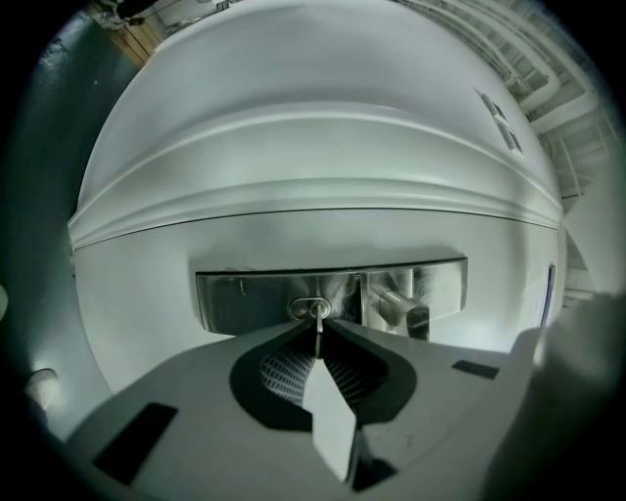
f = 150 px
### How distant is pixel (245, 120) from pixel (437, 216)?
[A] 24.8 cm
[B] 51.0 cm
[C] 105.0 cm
A

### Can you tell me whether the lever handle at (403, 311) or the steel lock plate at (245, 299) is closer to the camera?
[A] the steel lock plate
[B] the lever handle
B

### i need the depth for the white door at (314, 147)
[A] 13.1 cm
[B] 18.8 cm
A

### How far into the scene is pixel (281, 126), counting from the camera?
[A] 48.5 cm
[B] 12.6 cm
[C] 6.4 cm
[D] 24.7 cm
B

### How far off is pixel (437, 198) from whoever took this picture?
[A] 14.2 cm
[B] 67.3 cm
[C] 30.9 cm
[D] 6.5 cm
A

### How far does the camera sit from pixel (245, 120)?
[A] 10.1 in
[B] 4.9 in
B

